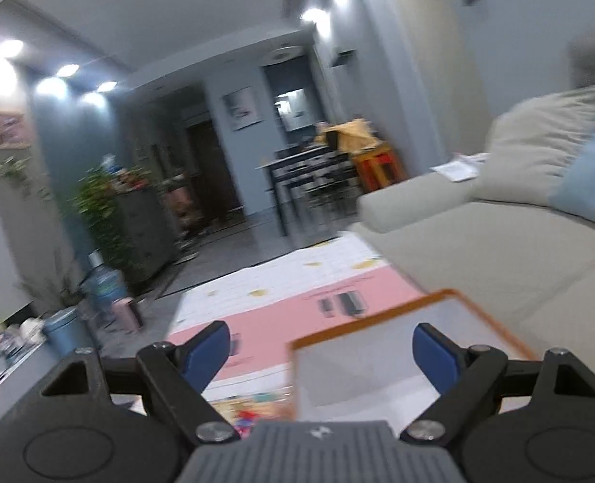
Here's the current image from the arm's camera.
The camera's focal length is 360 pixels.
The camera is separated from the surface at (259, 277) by one hundred eleven centimetres.
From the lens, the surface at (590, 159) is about sixty-one centimetres away.
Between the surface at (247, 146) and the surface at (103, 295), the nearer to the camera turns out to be the surface at (103, 295).
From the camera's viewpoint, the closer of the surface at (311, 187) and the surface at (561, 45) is the surface at (561, 45).
